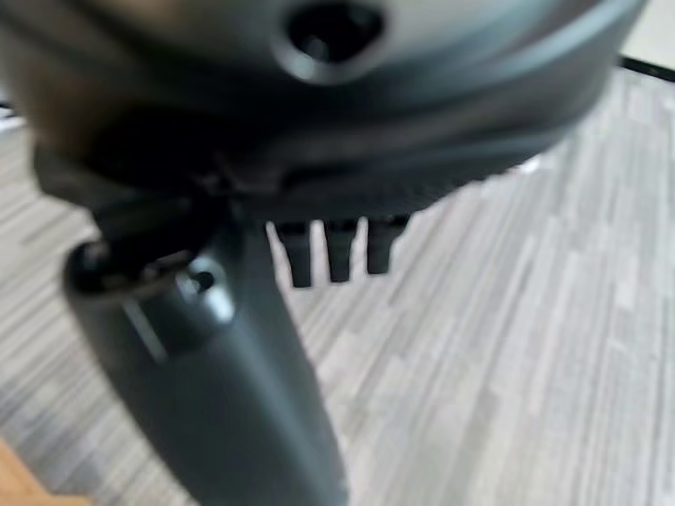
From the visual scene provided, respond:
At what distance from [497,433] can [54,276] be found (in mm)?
863

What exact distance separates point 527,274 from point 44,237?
3.346 feet

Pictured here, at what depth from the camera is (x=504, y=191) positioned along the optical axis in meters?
0.753

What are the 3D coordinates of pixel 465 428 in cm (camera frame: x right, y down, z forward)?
(20.6, 26.3, 50.8)

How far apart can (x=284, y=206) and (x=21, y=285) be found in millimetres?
829

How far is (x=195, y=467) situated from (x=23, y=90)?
72 mm

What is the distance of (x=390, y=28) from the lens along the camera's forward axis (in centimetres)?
4.4

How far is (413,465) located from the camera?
0.483 meters

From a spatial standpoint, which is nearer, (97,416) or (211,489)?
(211,489)

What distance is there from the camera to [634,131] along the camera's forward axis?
2.814ft

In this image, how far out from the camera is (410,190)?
0.213ft

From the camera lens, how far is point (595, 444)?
49.5cm

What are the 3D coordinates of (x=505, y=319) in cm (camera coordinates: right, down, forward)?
(32.1, 10.6, 60.3)

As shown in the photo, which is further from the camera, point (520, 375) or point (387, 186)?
point (520, 375)

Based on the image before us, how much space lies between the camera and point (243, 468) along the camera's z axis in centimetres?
6.5

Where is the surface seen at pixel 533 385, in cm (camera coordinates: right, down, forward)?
(33.5, 20.7, 54.1)

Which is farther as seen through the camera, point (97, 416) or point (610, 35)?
point (97, 416)

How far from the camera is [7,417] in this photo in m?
0.506

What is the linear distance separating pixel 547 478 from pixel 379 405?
26.7 cm

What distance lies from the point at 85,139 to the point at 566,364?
70.3 centimetres

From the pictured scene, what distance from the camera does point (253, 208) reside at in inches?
2.58
